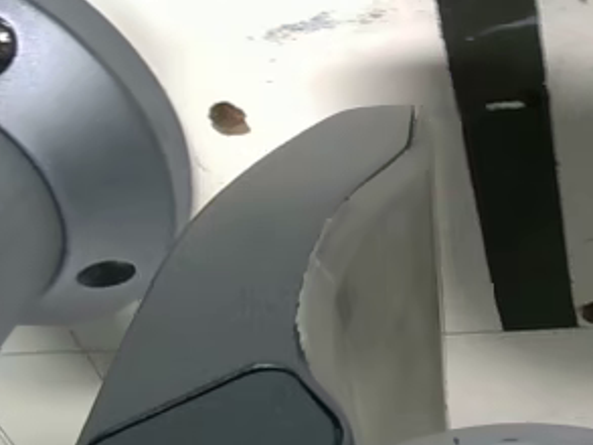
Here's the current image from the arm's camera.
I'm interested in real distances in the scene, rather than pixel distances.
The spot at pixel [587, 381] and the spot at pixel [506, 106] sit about 9.1 cm from each other.
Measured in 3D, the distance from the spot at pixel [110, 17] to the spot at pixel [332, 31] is 4.8 cm.
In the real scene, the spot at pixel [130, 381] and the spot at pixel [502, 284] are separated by 13.3 cm, point to point.
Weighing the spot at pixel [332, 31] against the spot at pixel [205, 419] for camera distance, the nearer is the spot at pixel [205, 419].
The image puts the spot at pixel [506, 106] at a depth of 16.4 cm.
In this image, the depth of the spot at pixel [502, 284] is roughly 19.6 cm.
